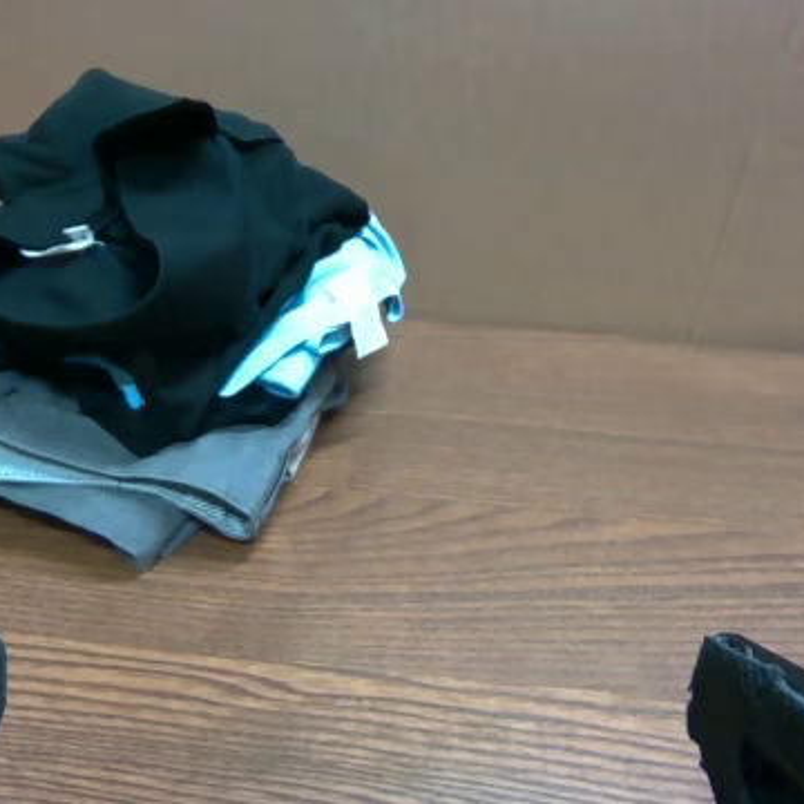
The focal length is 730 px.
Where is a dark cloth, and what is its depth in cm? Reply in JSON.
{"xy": [213, 215], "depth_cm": 34.3}
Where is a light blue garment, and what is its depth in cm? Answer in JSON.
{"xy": [329, 322], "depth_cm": 38.5}
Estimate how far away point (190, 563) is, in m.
0.35
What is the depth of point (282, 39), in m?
0.52
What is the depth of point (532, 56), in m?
0.52
